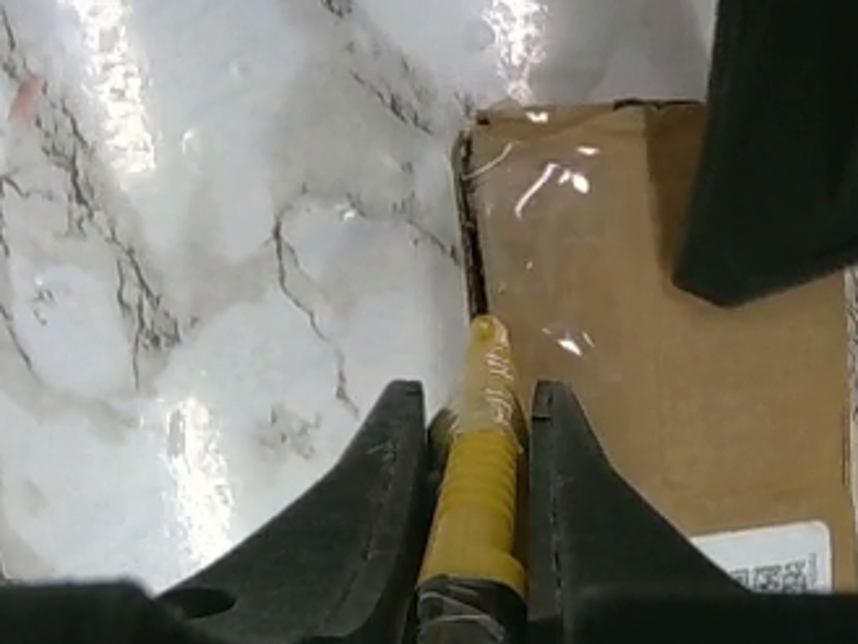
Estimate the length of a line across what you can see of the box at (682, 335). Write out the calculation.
Real size ≈ 11.0 cm
Endpoints: (498, 110), (856, 548)
Apparent size = sqrt((856 - 498)^2 + (548 - 110)^2) = 566 px
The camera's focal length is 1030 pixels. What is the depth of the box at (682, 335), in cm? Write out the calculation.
Depth = focal length * real size / apparent size = 1030 * 11.0 / 566 = 20.0 cm
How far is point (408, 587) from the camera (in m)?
0.09
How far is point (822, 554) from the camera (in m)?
0.20
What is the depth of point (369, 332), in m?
0.27
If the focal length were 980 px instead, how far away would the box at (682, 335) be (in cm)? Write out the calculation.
Depth = focal length * real size / apparent size = 980 * 11.0 / 566 = 19.0 cm
